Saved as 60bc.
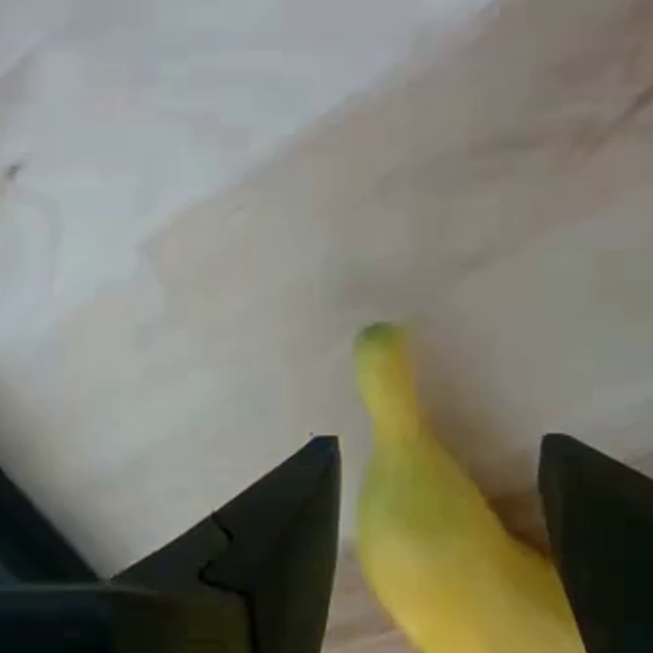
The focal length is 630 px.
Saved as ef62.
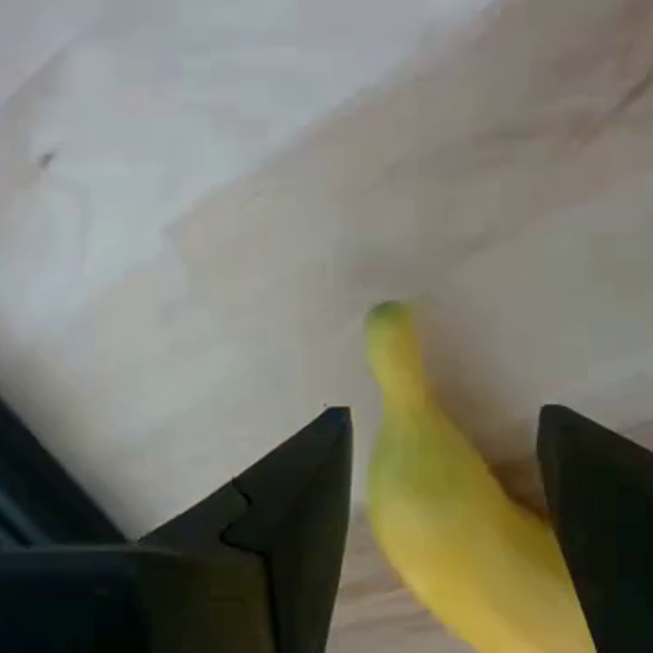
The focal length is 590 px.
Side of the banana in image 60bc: right.
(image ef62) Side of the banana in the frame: right.
